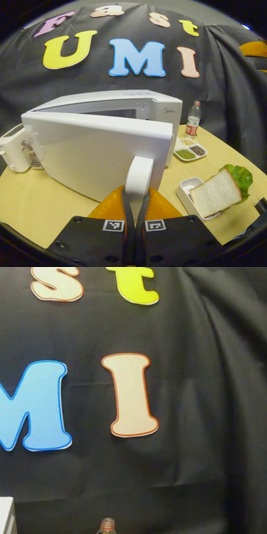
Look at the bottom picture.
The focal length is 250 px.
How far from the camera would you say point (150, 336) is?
2.814 ft

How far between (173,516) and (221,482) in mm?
237

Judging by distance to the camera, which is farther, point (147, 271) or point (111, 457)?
point (147, 271)

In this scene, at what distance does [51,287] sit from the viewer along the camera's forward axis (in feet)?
2.426

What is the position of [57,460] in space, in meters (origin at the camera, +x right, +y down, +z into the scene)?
(-0.222, 0.202, 0.675)

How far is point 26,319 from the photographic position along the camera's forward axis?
686mm

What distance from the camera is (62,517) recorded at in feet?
2.163

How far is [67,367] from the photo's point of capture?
72.4cm

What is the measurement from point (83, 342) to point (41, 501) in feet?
1.917

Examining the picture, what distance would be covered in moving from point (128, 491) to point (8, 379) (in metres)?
0.556

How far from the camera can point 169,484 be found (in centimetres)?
81.2

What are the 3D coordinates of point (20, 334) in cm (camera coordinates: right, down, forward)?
(-32.8, -24.3, 67.2)

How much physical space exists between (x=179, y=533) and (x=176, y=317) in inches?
35.68

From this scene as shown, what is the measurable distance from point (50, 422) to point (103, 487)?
0.947 ft

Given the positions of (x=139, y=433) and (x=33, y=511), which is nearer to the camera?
(x=33, y=511)

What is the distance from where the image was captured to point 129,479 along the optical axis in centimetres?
76.1

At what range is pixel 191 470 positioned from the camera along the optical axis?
2.746 feet

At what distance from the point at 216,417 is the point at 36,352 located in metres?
0.665

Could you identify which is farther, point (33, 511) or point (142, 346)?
point (142, 346)

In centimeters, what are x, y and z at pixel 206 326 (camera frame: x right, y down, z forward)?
(32.6, -33.7, 92.2)

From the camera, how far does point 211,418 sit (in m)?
0.868
